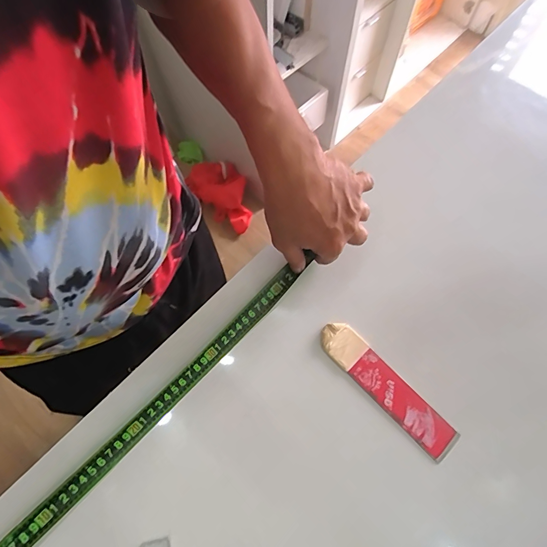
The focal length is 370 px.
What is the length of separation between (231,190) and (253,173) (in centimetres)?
10.7

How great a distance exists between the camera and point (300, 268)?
40.8 centimetres

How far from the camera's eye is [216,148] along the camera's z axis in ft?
4.672

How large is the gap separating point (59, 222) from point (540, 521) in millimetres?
484

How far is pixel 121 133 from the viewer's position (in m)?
0.251

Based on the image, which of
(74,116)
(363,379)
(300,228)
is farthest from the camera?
(363,379)

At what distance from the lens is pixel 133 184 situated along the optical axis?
28.7 cm

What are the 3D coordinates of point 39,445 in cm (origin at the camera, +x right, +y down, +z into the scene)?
(-63.8, 46.9, 101.4)

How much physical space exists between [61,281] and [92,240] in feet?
0.137

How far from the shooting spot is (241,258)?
1411 millimetres

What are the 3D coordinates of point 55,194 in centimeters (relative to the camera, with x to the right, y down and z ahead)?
(-14.4, -5.2, 24.5)

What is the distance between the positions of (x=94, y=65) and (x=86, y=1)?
0.031 metres

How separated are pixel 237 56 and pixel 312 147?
0.306 feet

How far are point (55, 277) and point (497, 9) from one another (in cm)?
216.3

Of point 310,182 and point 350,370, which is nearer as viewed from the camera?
point 310,182

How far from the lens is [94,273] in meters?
0.318

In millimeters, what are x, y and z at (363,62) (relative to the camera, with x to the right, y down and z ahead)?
(350, -825, 1451)

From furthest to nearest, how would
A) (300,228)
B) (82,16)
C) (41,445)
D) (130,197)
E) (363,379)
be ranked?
(41,445) → (363,379) → (300,228) → (130,197) → (82,16)

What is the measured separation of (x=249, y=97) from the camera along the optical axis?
0.300 m

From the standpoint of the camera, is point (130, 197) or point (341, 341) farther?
point (341, 341)

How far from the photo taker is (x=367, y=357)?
38.7 centimetres

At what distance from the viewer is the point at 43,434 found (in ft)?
3.392

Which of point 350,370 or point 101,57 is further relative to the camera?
point 350,370
